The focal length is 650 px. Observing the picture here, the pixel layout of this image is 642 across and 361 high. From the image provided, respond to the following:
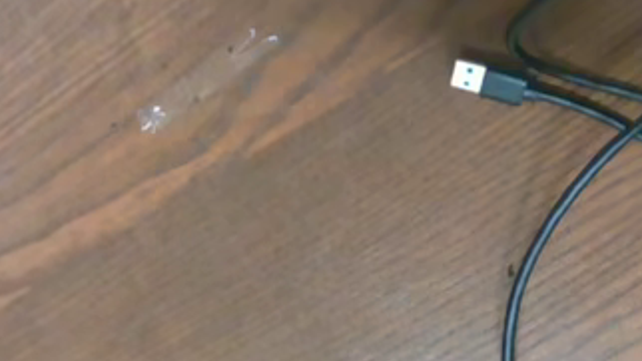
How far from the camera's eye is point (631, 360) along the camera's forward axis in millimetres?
245

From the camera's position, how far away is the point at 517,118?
0.267 meters

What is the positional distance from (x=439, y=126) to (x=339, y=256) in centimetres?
7.2

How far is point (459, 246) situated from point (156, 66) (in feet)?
0.571

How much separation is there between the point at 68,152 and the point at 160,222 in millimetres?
68

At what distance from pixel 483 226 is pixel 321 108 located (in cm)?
9.0

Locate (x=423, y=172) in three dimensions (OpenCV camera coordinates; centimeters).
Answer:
(4.4, -0.3, 27.8)

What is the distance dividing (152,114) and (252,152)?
5.9cm

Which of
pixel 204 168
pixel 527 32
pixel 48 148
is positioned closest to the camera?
pixel 527 32

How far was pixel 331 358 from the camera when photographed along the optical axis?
0.933ft

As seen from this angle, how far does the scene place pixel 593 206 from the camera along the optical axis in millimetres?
255

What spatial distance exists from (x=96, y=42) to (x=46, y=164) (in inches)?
2.73

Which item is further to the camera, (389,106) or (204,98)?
(204,98)

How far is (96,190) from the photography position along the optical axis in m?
0.334

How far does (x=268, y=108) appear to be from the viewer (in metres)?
0.306

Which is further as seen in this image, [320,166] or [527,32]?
[320,166]

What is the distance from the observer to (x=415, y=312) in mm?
274

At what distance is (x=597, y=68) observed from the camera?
25.8cm

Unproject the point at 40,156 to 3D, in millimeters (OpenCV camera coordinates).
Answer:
(-149, -12, 349)

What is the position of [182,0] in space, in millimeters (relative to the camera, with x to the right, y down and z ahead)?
(-69, -89, 327)

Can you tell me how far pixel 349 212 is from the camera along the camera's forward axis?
28.8cm

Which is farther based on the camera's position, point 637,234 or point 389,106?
point 389,106

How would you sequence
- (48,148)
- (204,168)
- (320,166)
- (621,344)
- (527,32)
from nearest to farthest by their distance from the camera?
(621,344), (527,32), (320,166), (204,168), (48,148)
